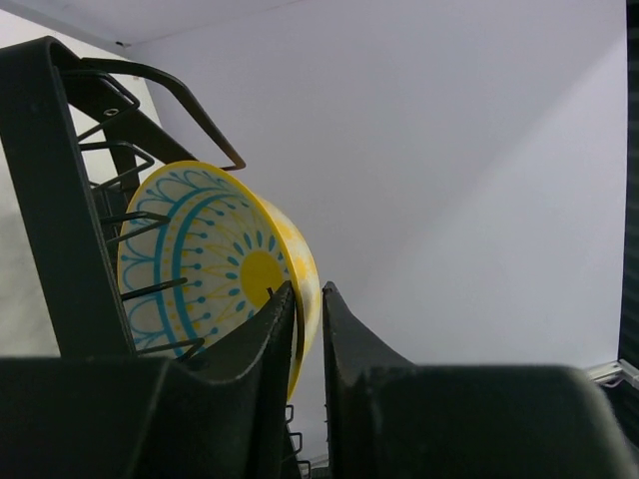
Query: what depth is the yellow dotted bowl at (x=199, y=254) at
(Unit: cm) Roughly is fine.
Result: 20 cm.
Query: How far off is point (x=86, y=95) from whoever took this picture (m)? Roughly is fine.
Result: 0.14 m.
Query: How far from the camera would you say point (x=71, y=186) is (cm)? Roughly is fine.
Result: 10 cm.
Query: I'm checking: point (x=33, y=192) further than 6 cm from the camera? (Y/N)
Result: Y.
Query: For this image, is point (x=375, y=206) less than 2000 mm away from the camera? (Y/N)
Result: Y.
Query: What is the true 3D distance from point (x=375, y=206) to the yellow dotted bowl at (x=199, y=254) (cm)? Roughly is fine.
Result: 65 cm.
